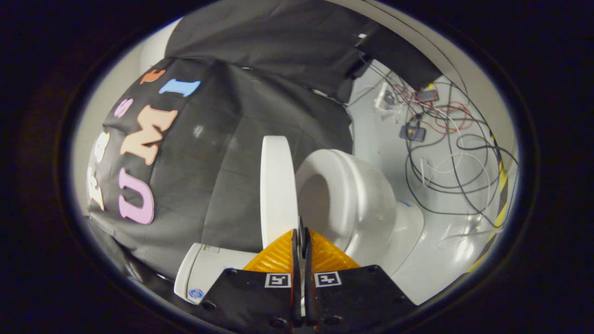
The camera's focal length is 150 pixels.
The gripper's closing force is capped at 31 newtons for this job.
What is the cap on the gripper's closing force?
31 newtons
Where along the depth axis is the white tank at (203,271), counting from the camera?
0.273 meters.
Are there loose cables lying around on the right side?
Yes, several.
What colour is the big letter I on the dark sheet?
The letter I is blue.
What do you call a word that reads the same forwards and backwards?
A word that reads the same both ways is called a palindrome.
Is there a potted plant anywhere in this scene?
No, there is no potted plant in view.
